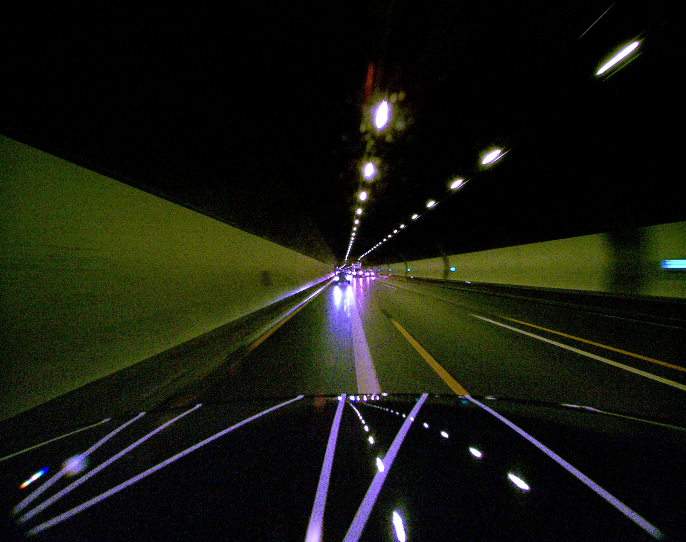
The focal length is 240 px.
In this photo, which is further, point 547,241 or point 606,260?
point 547,241

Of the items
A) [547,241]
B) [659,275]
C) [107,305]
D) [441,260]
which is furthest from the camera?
[441,260]

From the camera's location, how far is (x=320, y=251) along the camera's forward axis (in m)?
29.6

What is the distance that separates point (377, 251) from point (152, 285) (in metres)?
72.7

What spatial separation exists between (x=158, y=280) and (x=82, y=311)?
1.51 metres

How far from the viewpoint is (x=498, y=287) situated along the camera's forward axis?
12.1 metres

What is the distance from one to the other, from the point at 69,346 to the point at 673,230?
1800 centimetres

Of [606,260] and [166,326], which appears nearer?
[166,326]

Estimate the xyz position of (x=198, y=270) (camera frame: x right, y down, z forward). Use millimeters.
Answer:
(-3787, -85, 6274)

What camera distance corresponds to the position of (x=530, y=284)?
32.9 feet

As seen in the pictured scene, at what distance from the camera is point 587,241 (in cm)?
1295

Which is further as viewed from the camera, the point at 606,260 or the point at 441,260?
the point at 441,260

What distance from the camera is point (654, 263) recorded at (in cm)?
1015

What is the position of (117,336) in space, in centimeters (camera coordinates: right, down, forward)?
(-364, 101, 386)

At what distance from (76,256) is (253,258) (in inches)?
254

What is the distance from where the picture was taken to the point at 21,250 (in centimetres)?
284

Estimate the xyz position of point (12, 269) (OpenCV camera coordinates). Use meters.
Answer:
(-3.80, -0.05, 2.75)

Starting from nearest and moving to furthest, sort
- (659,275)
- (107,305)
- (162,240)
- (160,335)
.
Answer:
1. (107,305)
2. (160,335)
3. (162,240)
4. (659,275)

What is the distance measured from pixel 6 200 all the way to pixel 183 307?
325 cm

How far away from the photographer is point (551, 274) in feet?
49.7

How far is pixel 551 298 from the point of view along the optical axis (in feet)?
27.4

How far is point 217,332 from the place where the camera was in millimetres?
6467

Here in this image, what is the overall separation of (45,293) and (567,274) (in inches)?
793
